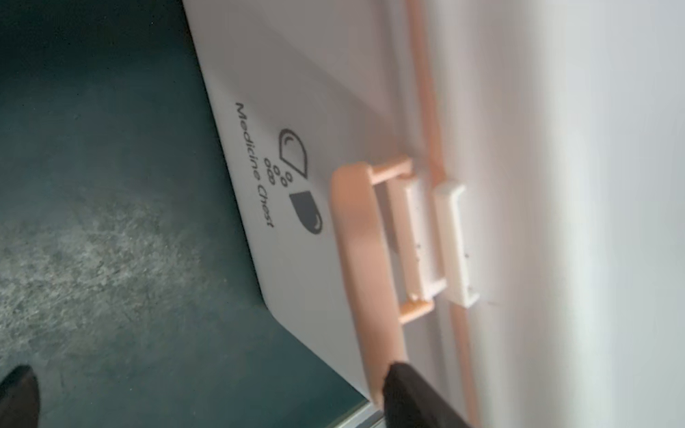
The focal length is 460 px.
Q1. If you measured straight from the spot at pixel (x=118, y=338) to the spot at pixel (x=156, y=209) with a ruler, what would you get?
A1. 5.8 cm

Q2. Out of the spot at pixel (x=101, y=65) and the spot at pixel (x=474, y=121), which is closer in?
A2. the spot at pixel (x=474, y=121)

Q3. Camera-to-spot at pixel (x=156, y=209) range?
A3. 20.0 cm

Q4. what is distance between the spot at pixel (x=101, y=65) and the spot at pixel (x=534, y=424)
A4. 18.3 cm

